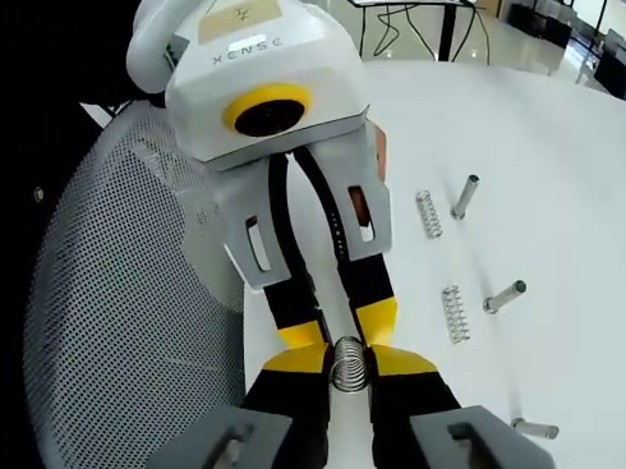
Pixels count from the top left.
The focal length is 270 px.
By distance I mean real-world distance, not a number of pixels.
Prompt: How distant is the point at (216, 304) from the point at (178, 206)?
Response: 4.2 in.

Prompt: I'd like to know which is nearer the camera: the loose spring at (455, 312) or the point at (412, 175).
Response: The loose spring at (455, 312).

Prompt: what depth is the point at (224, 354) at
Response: 9.6 in.

